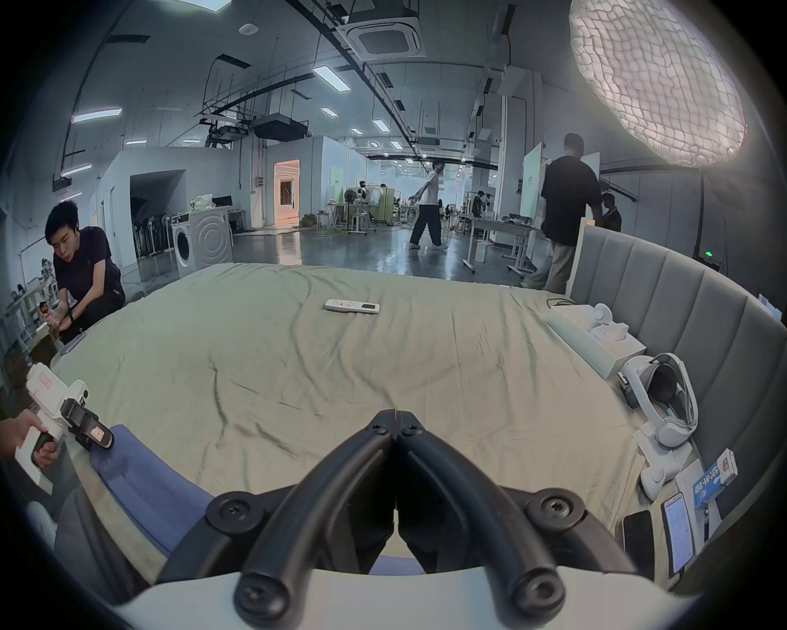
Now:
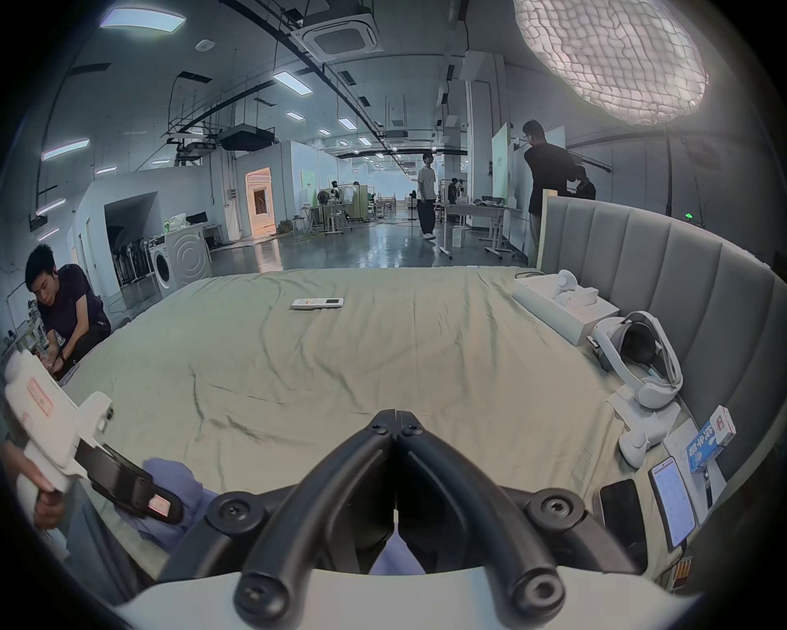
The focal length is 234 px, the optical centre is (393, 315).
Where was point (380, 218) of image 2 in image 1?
[404, 223]
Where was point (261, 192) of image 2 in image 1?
[288, 183]
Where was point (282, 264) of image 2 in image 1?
[301, 257]
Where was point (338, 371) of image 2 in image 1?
[381, 385]
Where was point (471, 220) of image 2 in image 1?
[494, 236]
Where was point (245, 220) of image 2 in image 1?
[269, 208]
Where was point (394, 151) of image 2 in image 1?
[423, 158]
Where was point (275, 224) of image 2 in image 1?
[299, 216]
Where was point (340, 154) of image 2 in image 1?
[370, 155]
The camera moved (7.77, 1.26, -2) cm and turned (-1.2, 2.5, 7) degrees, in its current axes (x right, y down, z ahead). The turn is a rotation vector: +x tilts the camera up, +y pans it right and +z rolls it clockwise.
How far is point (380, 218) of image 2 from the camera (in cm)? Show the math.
Match in image 1: (404, 223)
Lens distortion: small
Corrected for the turn = (404, 223) rotated by (1.2, -2.5, -7) degrees = (382, 217)
Shift in x = 382 - 380 = 2 px, too small to triangulate
Depth by eye ≈ 640.3 cm
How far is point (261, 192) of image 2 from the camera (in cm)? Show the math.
Match in image 1: (288, 183)
Lens distortion: too large to triangulate
Depth by eye ≈ 608.4 cm
